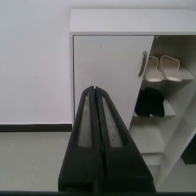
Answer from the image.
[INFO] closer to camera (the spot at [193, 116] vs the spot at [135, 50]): the spot at [135, 50]
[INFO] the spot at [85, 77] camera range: 616 mm
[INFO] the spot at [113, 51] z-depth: 572 mm
